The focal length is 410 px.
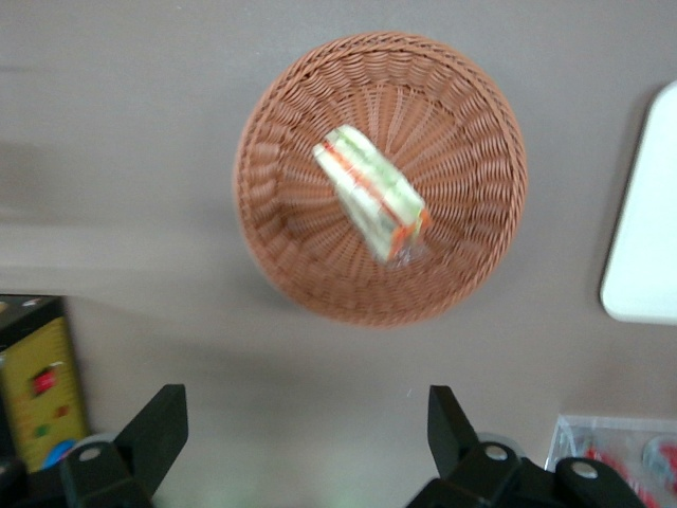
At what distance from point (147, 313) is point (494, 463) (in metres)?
0.507

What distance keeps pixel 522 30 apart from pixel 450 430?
1.430 ft

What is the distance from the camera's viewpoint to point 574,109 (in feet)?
1.421

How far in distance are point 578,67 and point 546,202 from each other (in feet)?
0.463

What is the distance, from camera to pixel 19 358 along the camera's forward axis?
440mm

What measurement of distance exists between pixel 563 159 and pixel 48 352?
632 mm

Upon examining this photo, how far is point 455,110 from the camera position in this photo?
421mm

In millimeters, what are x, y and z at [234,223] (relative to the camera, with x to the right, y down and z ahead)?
(-126, -42, 481)

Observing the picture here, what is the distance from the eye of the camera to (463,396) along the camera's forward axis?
542 mm

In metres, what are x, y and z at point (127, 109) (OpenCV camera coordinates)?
(-0.234, -0.164, 0.447)

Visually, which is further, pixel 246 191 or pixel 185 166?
pixel 185 166

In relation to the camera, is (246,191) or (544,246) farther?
(544,246)

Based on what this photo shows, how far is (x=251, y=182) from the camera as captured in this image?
0.420 meters

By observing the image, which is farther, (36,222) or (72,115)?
(36,222)

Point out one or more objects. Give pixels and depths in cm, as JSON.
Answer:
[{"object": "basket", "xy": [465, 137], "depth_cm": 43.5}, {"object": "sandwich", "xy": [370, 191], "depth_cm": 36.6}, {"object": "tray", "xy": [645, 222], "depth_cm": 46.4}]

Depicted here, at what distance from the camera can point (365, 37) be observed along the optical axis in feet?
1.211

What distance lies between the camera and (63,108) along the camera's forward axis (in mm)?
448

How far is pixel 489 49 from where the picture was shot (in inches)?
16.49
